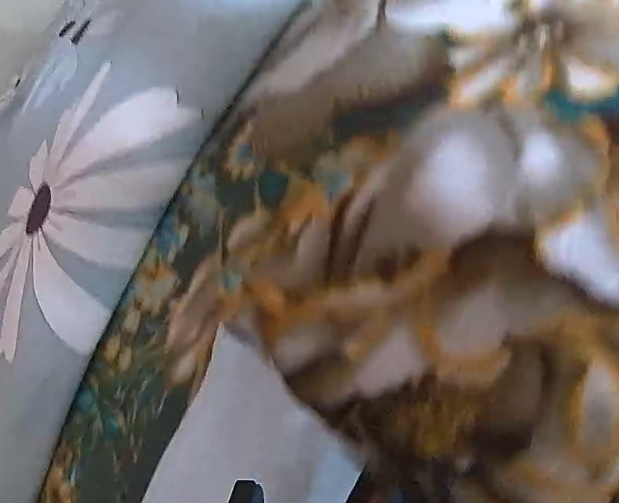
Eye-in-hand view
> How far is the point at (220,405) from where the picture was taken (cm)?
roughly 18cm
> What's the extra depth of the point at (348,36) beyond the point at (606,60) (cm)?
roughly 9cm
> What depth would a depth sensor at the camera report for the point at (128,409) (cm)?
roughly 22cm
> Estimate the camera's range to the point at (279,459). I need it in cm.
roughly 15cm
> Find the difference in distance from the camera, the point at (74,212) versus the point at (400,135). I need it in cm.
roughly 7cm
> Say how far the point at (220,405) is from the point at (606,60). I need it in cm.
roughly 19cm
